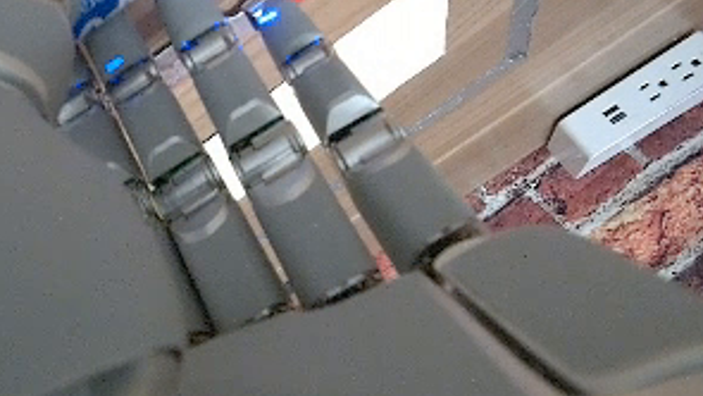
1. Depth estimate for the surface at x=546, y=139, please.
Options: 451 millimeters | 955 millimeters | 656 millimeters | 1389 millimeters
656 millimeters
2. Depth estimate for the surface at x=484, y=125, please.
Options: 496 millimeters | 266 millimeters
496 millimeters
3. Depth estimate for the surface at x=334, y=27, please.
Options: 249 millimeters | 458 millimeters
249 millimeters
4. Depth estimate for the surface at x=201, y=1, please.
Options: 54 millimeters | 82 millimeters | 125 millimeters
125 millimeters
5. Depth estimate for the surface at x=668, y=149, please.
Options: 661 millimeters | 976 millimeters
661 millimeters
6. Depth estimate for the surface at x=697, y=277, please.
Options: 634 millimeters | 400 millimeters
634 millimeters
